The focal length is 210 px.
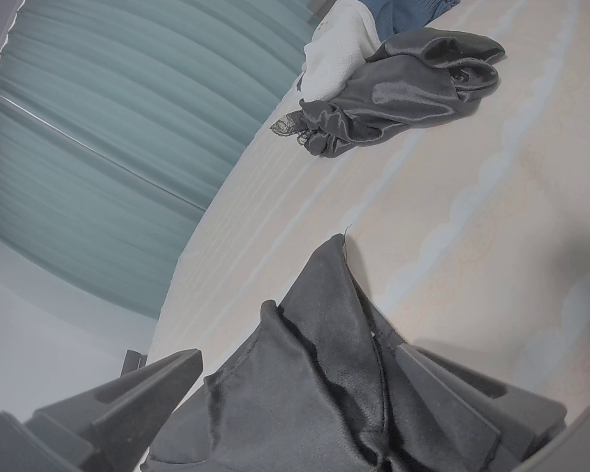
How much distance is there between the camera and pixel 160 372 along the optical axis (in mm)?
60

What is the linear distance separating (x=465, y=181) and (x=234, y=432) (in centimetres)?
25.4

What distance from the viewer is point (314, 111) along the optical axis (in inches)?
9.25

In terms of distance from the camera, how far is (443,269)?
9.8cm

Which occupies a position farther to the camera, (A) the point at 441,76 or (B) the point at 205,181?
(B) the point at 205,181

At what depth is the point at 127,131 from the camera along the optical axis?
46.04 inches

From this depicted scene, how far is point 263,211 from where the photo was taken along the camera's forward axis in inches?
14.26

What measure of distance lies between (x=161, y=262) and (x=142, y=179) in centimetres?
79.3

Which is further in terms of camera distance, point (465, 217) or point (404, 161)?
point (404, 161)

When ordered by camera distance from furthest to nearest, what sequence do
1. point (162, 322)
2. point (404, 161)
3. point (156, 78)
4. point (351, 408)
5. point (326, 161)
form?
point (156, 78)
point (162, 322)
point (326, 161)
point (404, 161)
point (351, 408)

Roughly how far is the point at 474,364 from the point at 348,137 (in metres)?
0.217

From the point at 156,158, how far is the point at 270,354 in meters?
1.672

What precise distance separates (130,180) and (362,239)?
181.8cm

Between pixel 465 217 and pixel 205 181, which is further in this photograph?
pixel 205 181

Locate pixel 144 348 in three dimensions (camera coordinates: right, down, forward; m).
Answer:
(-1.649, 1.209, 1.847)

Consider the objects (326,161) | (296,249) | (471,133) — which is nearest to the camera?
(471,133)

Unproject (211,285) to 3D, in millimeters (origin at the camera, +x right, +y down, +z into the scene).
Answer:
(-174, 103, 421)

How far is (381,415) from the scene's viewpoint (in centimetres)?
7.3

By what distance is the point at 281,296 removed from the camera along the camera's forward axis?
206 millimetres

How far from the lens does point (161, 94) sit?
1118 millimetres

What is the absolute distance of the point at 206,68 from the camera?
1.114 meters

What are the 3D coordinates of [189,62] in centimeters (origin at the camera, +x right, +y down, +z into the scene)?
(-67.3, -111.5, 105.9)

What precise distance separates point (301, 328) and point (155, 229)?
6.182ft
